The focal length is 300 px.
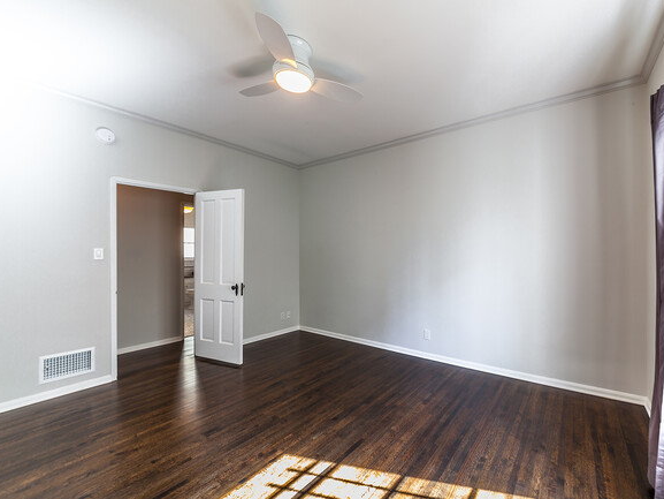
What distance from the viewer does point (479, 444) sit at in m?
2.19

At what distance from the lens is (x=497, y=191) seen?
3375mm

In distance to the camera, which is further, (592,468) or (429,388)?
(429,388)

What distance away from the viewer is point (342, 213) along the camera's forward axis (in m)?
4.89

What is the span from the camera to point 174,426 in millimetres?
2460

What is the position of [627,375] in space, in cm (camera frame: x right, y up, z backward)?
(271, -115, -269)

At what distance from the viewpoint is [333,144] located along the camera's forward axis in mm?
4396

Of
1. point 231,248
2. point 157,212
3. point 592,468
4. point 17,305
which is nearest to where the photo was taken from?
point 592,468

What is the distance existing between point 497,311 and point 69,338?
14.7 ft

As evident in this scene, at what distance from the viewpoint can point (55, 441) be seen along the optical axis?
2301 millimetres

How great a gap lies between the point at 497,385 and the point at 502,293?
0.97m

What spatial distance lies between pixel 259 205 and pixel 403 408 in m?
3.52

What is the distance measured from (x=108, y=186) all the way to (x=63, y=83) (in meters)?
0.97

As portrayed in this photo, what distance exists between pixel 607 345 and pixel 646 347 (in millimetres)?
263

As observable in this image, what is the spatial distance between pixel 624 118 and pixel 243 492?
13.8 ft

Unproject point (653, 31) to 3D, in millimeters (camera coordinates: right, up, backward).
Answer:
(2233, 1510, -2038)

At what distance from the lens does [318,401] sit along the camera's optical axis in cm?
286

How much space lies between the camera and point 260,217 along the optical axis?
4.88m

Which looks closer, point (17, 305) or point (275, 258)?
point (17, 305)

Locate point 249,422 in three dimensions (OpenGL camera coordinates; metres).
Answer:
(-0.67, -1.42, -2.52)

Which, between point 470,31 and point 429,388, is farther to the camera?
point 429,388

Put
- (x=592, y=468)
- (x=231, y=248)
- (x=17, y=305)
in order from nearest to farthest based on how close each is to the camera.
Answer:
(x=592, y=468), (x=17, y=305), (x=231, y=248)

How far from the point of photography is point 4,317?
9.11ft
